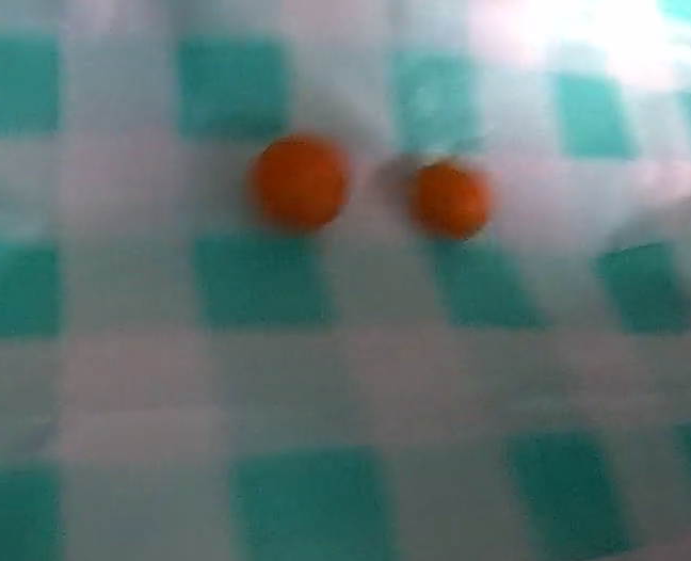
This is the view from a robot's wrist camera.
Q: Give me the range from the camera to the point at (572, 192). Reply in plain English.
A: The camera is 0.377 m from the point at (572, 192).
Q: Of the point at (158, 158) and the point at (439, 450), which sits deeper in the scene? Reply in plain English.
A: That would be the point at (158, 158).
Q: For this photo, is the point at (183, 533) or the point at (565, 538) closer to the camera? Reply in plain English.
A: The point at (183, 533), by the look of it.
